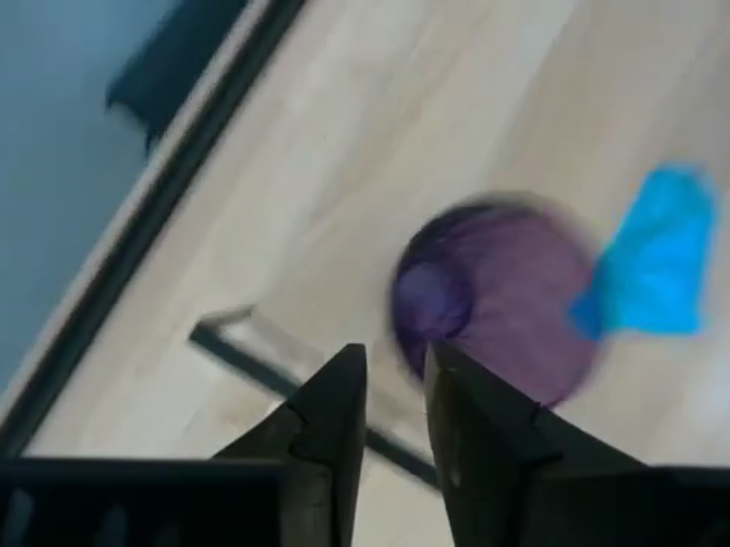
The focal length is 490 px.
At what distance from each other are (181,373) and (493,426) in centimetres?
36.3

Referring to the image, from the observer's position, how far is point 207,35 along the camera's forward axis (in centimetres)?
73.0

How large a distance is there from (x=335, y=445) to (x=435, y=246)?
0.480 feet

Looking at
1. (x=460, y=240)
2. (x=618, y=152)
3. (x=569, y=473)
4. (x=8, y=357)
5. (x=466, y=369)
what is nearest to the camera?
(x=569, y=473)

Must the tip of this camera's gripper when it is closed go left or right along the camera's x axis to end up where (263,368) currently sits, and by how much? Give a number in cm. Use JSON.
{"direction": "left", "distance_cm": 5.2}

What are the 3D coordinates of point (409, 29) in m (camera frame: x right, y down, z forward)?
(0.036, -0.199, 0.403)

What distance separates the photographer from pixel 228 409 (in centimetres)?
38.7

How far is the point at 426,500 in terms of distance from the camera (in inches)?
15.56

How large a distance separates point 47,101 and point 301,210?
1136mm

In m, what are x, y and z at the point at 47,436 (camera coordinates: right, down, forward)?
(-0.251, 0.129, 0.377)

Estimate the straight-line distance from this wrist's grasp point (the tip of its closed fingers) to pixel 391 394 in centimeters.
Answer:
24.9

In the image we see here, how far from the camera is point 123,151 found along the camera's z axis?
1.186m

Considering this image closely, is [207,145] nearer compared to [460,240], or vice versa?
[460,240]

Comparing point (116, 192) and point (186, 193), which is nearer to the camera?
point (186, 193)

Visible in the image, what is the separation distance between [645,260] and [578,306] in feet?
0.723

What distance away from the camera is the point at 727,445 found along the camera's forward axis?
1.353 feet

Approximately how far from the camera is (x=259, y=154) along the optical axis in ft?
1.292

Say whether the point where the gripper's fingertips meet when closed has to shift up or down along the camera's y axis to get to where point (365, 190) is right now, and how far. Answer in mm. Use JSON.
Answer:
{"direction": "up", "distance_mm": 80}

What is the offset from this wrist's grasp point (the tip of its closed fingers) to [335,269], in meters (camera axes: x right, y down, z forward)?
(-0.029, -0.023, 0.242)

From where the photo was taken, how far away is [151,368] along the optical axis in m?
0.384

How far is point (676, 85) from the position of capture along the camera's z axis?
14.68 inches

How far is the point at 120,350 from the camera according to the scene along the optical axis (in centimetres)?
38.3

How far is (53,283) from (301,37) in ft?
3.484

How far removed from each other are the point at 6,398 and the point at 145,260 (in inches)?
5.98

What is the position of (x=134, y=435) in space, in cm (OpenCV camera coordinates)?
(-18.3, 12.8, 38.2)

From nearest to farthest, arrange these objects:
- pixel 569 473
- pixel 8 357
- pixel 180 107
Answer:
1. pixel 569 473
2. pixel 180 107
3. pixel 8 357

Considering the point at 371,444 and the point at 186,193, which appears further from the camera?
the point at 186,193
